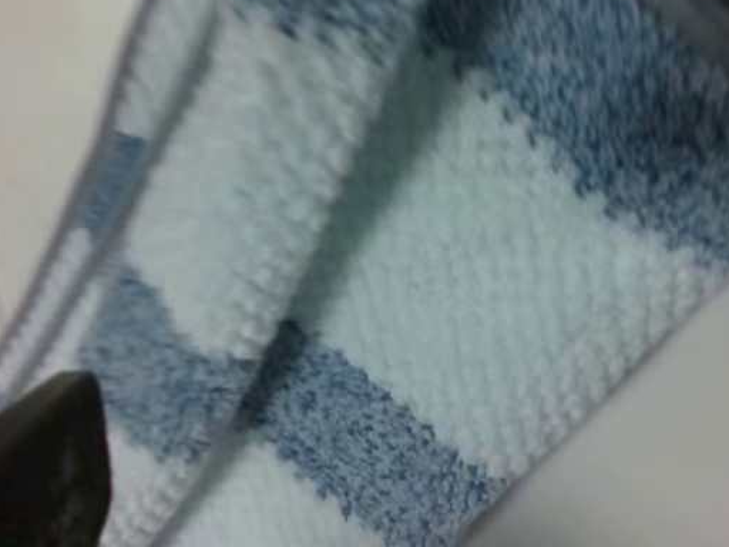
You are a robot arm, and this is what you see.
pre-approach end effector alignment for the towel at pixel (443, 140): 1 centimeter right; 1 centimeter up
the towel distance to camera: 21 centimeters
